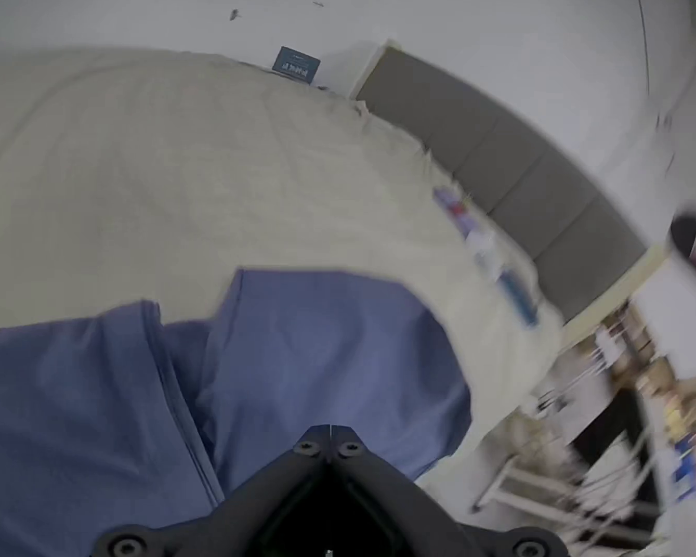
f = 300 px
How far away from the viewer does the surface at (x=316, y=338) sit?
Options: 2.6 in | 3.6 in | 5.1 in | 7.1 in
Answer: 7.1 in
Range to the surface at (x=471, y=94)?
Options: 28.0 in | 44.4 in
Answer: 28.0 in
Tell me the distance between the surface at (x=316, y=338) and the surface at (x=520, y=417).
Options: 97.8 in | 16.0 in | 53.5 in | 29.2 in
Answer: 53.5 in
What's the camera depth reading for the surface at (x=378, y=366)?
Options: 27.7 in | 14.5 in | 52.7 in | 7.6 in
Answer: 7.6 in
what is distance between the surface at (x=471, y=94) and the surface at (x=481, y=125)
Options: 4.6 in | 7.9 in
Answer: 4.6 in
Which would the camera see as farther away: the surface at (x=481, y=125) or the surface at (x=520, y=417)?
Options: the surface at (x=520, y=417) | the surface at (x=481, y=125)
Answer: the surface at (x=520, y=417)
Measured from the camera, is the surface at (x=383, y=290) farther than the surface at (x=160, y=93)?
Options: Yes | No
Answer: No
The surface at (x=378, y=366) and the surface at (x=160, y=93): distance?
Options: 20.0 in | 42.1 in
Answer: 20.0 in
